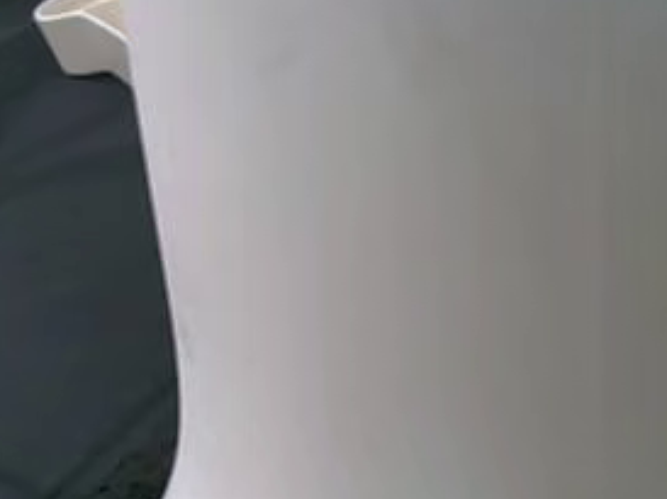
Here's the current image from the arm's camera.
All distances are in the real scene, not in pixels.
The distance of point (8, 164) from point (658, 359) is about 17 in.
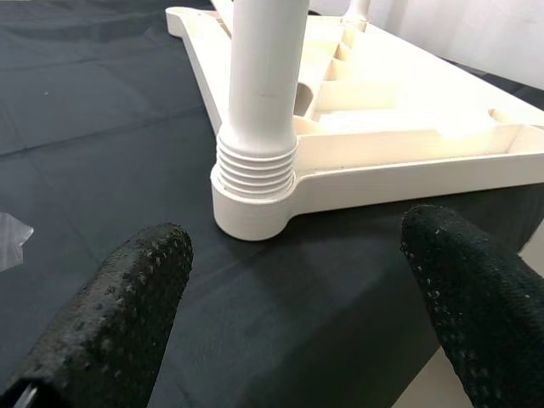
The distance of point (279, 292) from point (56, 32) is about 20 in.
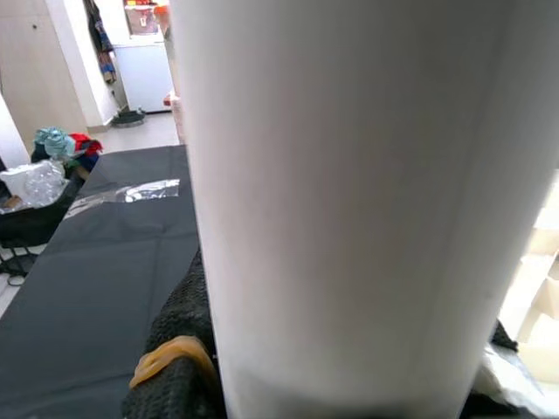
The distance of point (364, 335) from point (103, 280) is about 14 in.
